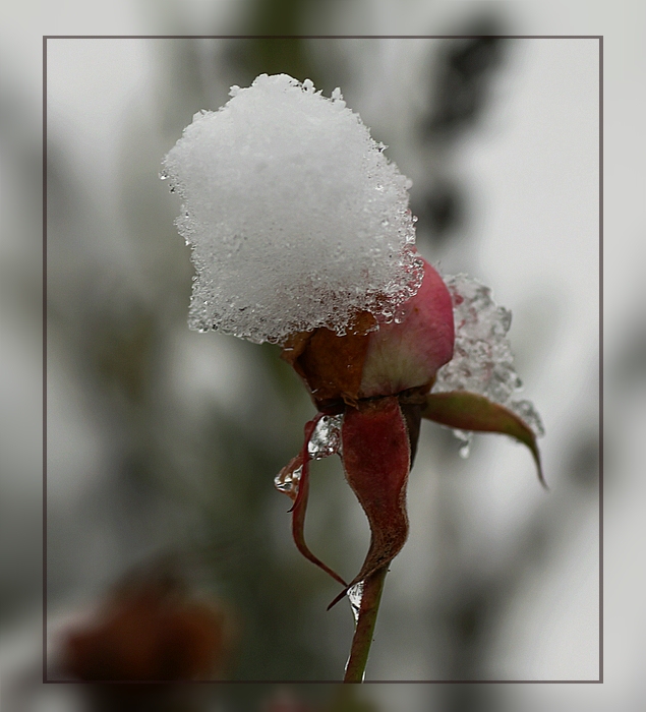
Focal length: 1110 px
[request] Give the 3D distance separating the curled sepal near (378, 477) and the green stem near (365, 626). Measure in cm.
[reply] 1.7
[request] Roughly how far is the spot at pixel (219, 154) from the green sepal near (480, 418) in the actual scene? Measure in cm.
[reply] 4.6
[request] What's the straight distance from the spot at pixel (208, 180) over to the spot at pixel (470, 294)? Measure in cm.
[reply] 4.5
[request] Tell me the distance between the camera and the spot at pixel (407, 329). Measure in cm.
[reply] 12.3
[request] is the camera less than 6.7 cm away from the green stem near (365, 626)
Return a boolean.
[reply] False
